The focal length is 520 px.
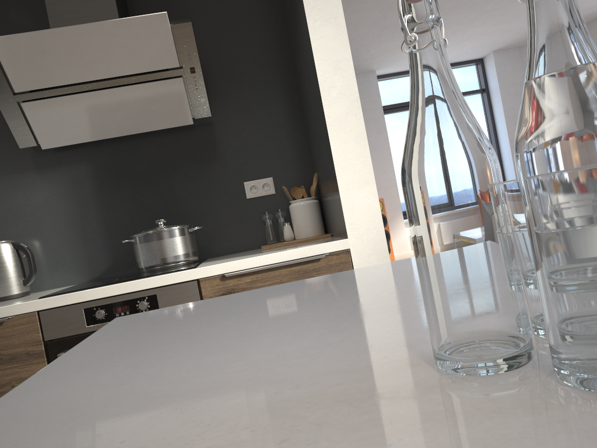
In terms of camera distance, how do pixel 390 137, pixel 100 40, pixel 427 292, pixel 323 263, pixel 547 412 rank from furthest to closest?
pixel 390 137, pixel 100 40, pixel 323 263, pixel 427 292, pixel 547 412

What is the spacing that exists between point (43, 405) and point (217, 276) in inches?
60.3

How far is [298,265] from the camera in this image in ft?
6.61

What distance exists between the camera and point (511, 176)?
8.48 m

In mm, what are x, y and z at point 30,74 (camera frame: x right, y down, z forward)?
(-1145, -638, 2206)

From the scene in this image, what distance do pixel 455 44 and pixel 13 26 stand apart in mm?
6385

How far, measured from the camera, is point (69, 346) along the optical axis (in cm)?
193

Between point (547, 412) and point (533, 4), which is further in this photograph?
point (533, 4)

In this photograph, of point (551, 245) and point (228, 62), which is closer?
point (551, 245)

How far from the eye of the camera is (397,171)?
8.63 meters

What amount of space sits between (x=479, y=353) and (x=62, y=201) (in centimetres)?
253

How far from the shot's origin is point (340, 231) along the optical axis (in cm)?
218

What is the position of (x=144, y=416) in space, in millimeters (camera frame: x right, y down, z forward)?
(-111, 139, 372)

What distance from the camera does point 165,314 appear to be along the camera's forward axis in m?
0.88

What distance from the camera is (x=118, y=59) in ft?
7.34

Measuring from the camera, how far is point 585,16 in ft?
24.0

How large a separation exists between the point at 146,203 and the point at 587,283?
245 centimetres

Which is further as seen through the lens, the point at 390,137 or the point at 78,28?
the point at 390,137

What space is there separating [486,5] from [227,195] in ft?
16.3

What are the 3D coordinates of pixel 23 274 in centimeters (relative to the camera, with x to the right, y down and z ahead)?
(-124, 23, 233)

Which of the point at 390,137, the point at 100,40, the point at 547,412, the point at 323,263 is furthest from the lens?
the point at 390,137

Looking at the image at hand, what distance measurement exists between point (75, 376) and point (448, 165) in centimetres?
44

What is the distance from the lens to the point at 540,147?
0.27m
